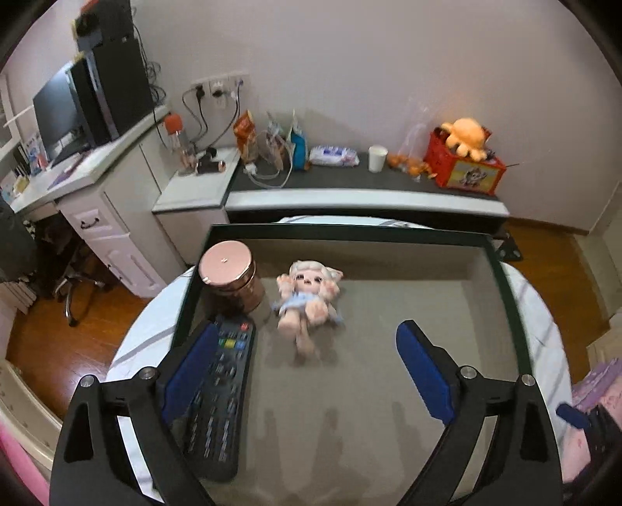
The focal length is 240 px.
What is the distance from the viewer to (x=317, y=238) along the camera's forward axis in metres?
0.21

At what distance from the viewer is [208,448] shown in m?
0.12

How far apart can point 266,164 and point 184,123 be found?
1.438ft

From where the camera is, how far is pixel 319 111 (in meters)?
0.83

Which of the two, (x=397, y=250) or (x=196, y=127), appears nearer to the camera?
(x=397, y=250)

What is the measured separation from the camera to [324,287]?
0.18 meters

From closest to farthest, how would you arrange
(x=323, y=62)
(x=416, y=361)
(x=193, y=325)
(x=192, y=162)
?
(x=416, y=361), (x=193, y=325), (x=323, y=62), (x=192, y=162)

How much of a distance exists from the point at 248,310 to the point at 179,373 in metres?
0.14

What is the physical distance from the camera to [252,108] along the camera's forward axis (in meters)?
0.82

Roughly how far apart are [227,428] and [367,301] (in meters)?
0.17

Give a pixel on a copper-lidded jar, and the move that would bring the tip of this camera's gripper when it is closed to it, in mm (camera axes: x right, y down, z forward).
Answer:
(231, 280), offset (-55, -16, 44)

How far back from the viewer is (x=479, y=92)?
64.3 centimetres

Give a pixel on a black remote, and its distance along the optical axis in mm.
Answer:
[221, 393], 155 mm

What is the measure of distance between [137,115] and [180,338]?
0.91 meters

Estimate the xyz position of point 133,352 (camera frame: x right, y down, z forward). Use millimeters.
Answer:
(-178, 99, 186)

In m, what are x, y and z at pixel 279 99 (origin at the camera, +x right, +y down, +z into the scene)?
(-0.101, -0.617, 0.793)

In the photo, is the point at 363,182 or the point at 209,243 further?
the point at 363,182

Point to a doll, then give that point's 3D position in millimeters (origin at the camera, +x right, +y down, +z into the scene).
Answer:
(307,299), at (1, 30, 167)

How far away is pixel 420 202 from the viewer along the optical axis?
2.546 feet

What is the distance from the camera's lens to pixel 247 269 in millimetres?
181
